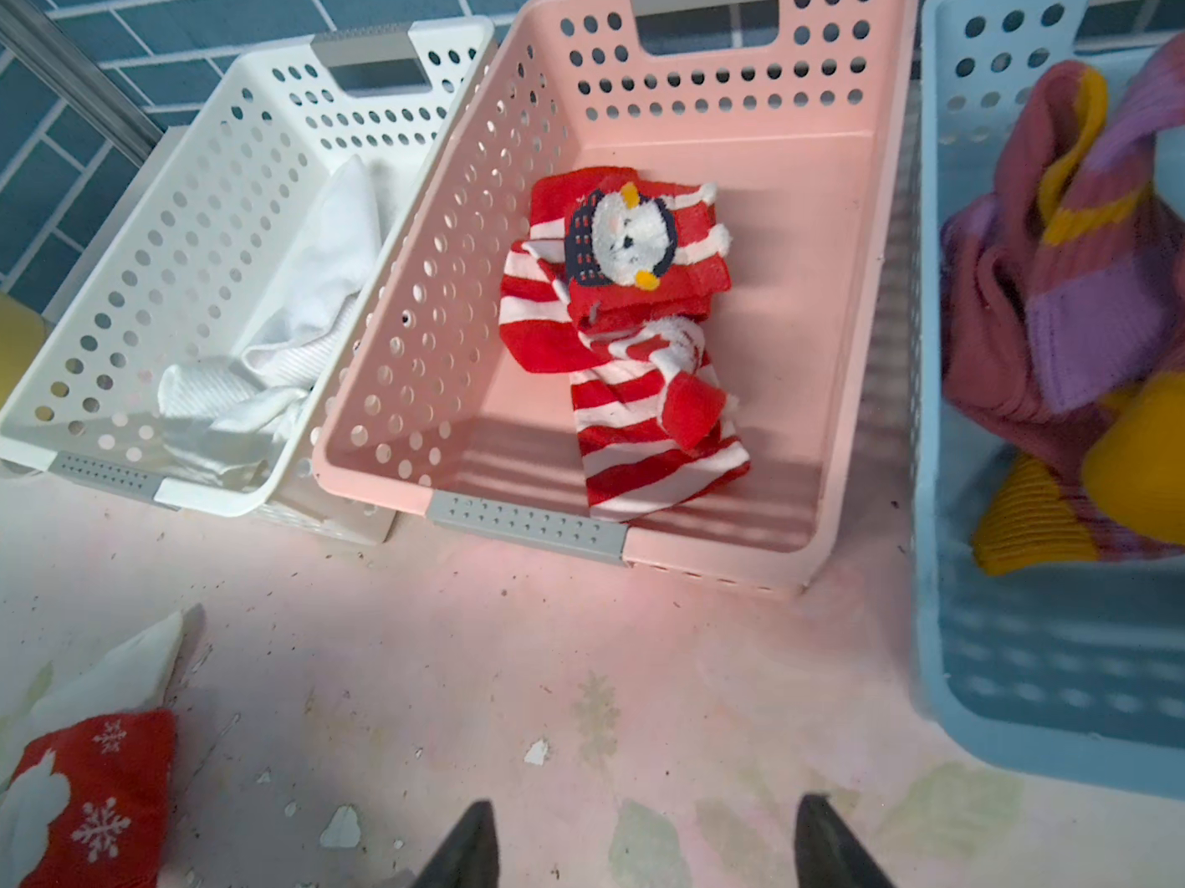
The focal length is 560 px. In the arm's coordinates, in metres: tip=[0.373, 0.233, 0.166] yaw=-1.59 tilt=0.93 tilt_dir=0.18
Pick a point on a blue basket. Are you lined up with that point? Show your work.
Blue basket: at (1155, 677)
Where the gripper would land if it went straight down: (724, 799)
Error right in the picture ~ 0.162 m
Error up in the picture ~ 0.041 m
Picture right, in the arm's axes = (cos(yaw), sin(yaw)) = (cos(-1.59), sin(-1.59)) = (-0.019, -1.000)
Picture up, in the arm's axes = (-sin(yaw), cos(yaw)) = (1.000, -0.019)
Move = error right * picture right + error up * picture up = 0.162 * (-0.019, -1.000) + 0.041 * (1.000, -0.019) = (0.038, -0.163) m
Goal = tip + move = (0.373, 0.233) + (0.038, -0.163) = (0.411, 0.070) m
Distance to move = sqrt(0.038**2 + (-0.163)**2) = 0.167 m
Lined up (within 0.02 m)? 0.167 >= 0.02, so no
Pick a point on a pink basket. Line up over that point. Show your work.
Pink basket: at (776, 119)
Where the gripper would land if it went straight down: (724, 799)
Error right in the picture ~ 0.054 m
Error up in the picture ~ 0.348 m
Picture right, in the arm's axes = (cos(yaw), sin(yaw)) = (cos(-1.59), sin(-1.59)) = (-0.019, -1.000)
Picture up, in the arm's axes = (-sin(yaw), cos(yaw)) = (1.000, -0.019)
Move = error right * picture right + error up * picture up = 0.054 * (-0.019, -1.000) + 0.348 * (1.000, -0.019) = (0.347, -0.061) m
Goal = tip + move = (0.373, 0.233) + (0.347, -0.061) = (0.720, 0.172) m
Distance to move = sqrt(0.347**2 + (-0.061)**2) = 0.352 m
Lined up to begin with (within 0.02 m)? 0.352 >= 0.02, so no
